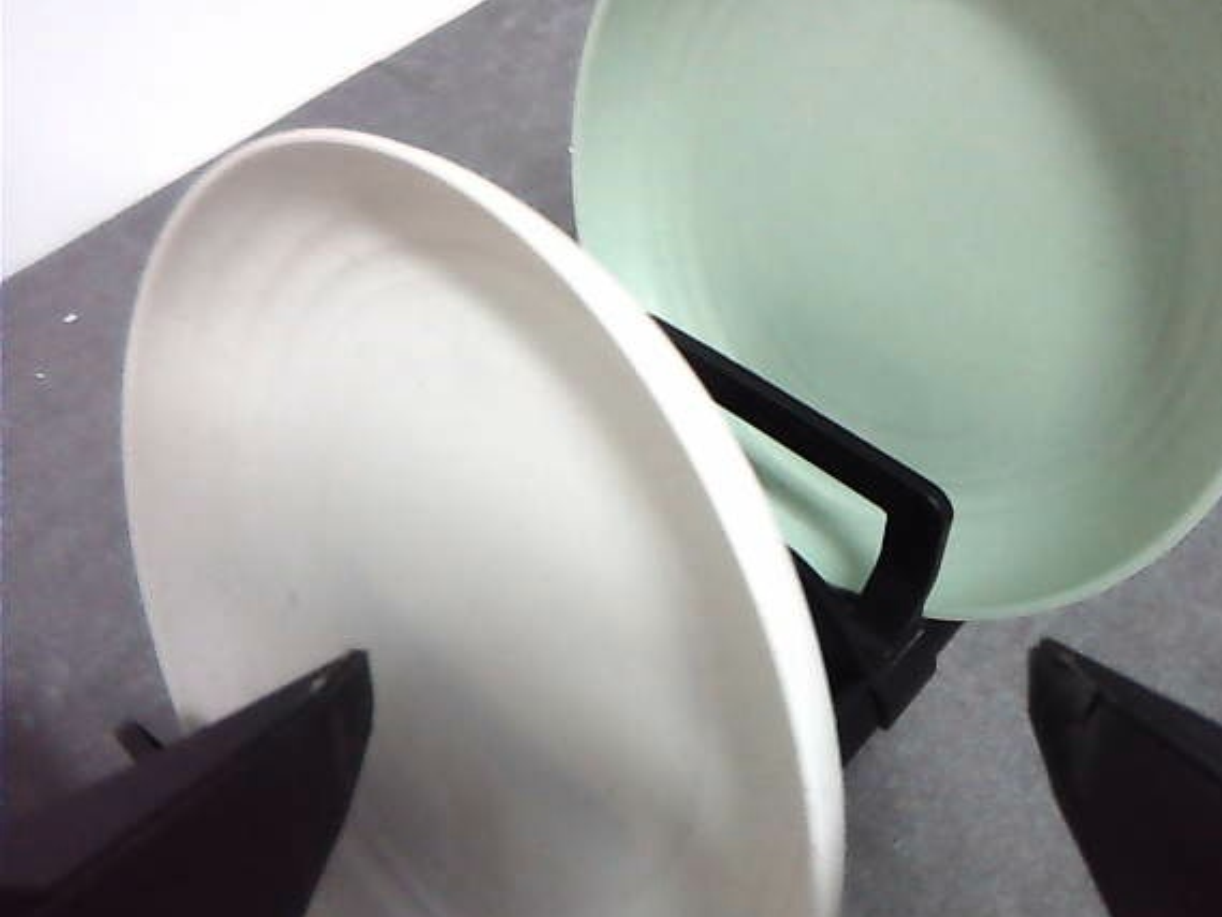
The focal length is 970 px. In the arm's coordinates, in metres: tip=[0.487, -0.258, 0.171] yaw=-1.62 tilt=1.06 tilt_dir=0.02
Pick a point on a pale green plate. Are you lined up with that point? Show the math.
Pale green plate: at (984, 205)
Spot straight below the gripper: (714, 724)
Gap right in the picture ~ 0.065 m
Gap up in the picture ~ 0.136 m
Picture right, in the arm's axes = (cos(yaw), sin(yaw)) = (cos(-1.62), sin(-1.62)) = (-0.049, -0.999)
Picture up, in the arm's axes = (-sin(yaw), cos(yaw)) = (0.999, -0.049)
Move = gap right * picture right + gap up * picture up = 0.065 * (-0.049, -0.999) + 0.136 * (0.999, -0.049) = (0.133, -0.072) m
New position = tip + move = (0.487, -0.258) + (0.133, -0.072) = (0.620, -0.330) m
Distance to move = sqrt(0.133**2 + (-0.072)**2) = 0.151 m
Lined up (within 0.02 m)? 0.151 >= 0.02, so no
